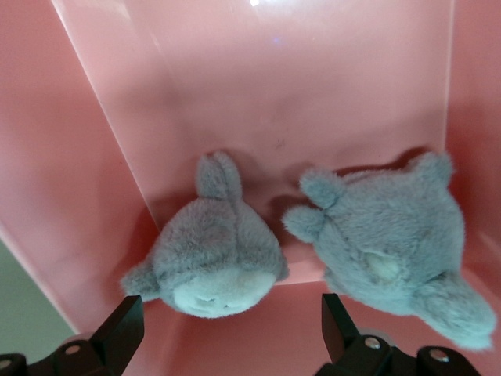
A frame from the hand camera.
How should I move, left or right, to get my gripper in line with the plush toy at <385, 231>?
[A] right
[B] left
[A]
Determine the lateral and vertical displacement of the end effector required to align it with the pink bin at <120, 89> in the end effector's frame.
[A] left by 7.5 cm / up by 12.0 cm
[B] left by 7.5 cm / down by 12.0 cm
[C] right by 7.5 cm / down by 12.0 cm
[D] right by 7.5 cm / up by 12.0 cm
[A]
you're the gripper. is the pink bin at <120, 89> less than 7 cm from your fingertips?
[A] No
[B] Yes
[A]
